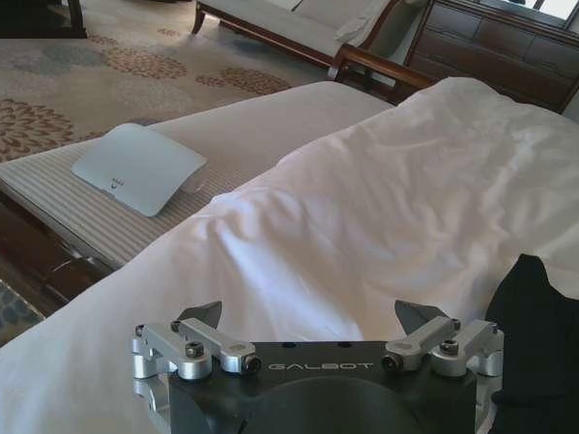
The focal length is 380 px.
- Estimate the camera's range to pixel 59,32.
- 2391 mm.
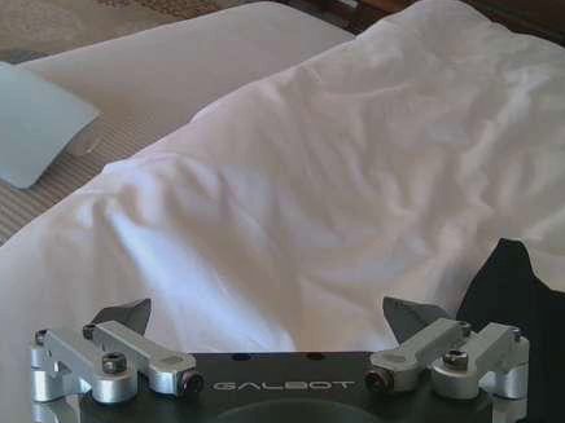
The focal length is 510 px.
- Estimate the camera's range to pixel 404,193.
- 526 mm.
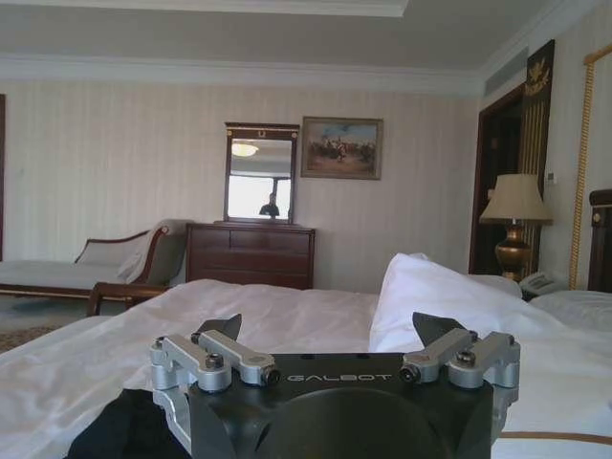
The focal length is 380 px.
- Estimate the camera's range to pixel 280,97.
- 3726 mm.
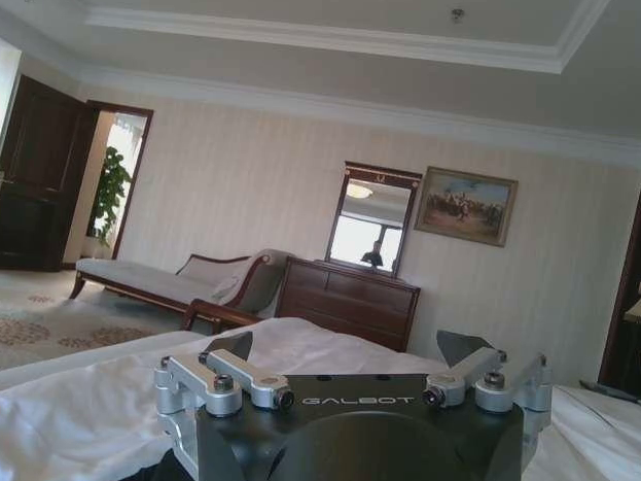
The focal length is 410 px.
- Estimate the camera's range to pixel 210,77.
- 4180 mm.
